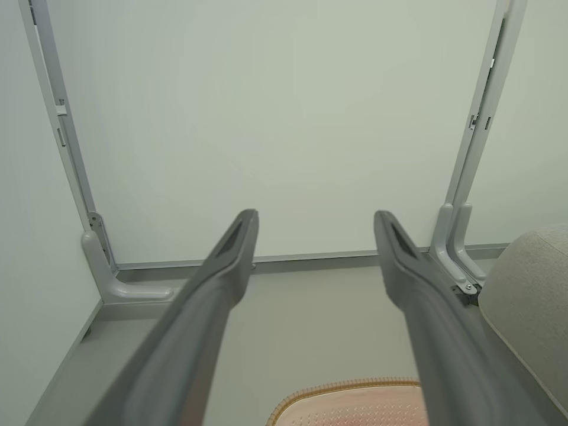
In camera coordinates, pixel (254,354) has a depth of 66.0 cm.
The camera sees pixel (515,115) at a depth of 72.1 cm.
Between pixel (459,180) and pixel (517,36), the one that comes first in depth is pixel (517,36).
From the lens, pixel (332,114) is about 67.9 cm away.
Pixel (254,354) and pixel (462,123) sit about 77.6 cm from each other.
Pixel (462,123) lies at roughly 72.1 cm from the camera.
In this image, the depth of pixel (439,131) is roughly 72.5 cm.
